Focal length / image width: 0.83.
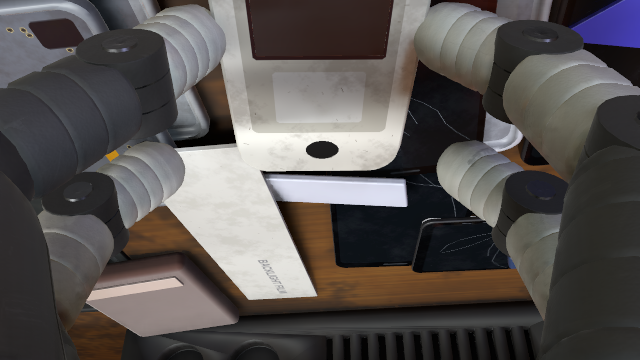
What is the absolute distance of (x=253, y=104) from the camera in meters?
0.140

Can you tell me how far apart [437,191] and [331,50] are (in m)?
0.137

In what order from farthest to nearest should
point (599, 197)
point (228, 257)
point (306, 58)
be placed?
point (228, 257) > point (306, 58) > point (599, 197)

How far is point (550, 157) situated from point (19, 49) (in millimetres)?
155

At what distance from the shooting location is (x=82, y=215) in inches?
4.67

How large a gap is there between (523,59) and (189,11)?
0.069m

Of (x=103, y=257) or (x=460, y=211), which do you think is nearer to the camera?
(x=103, y=257)

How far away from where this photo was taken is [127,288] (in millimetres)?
306

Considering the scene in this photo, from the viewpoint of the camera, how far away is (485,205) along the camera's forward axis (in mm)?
131

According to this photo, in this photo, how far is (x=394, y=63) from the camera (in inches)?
5.07

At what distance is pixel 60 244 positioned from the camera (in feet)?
0.363

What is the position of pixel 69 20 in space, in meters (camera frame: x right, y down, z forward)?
(-0.072, -0.046, 0.155)

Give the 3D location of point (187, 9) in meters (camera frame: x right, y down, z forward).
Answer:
(-0.028, -0.037, 0.115)

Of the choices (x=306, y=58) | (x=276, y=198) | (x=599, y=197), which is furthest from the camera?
(x=276, y=198)

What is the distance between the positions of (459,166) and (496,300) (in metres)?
0.265

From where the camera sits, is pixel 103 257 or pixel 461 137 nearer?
pixel 103 257

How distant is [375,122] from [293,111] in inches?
0.90

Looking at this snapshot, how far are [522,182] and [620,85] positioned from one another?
0.043 meters

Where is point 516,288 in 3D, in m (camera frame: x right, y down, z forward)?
(0.130, 0.072, 0.353)

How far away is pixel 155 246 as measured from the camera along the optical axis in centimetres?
29.8

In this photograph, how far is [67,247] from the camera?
0.364ft

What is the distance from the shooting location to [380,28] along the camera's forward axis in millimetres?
120

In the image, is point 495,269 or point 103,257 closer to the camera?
point 103,257
